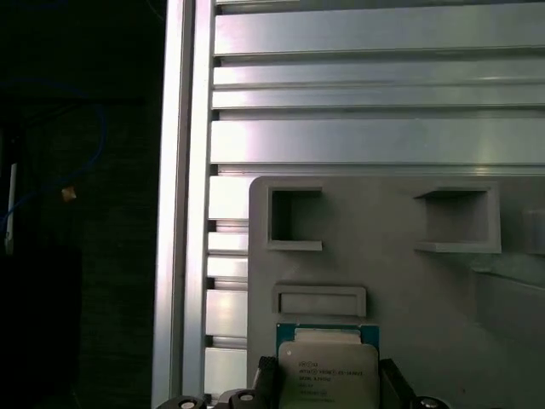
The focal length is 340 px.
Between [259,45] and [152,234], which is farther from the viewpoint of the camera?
[152,234]

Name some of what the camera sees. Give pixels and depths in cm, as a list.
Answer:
- grey holder [383, 282]: 21.6 cm
- ribbed table [357, 84]: 23.2 cm

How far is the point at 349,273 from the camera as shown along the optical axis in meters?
0.218

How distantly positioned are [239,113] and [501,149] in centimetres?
17.8

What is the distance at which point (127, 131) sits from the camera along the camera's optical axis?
3.611 feet

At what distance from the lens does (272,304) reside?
0.212 meters

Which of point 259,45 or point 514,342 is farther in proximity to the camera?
point 259,45

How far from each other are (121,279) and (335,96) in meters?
1.029

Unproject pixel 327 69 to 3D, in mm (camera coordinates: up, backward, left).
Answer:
(98, -235, -38)

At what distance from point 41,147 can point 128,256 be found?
0.481 meters

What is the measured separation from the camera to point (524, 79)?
0.728 ft

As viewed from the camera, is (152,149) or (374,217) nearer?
(374,217)

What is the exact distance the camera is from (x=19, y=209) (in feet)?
3.622

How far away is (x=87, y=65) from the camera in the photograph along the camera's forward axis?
1.135m

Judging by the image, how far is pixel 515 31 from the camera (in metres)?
0.223

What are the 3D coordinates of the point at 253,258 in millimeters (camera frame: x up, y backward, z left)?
(-33, -225, 13)

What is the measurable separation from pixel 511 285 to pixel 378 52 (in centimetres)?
16.8

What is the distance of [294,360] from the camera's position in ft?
0.411
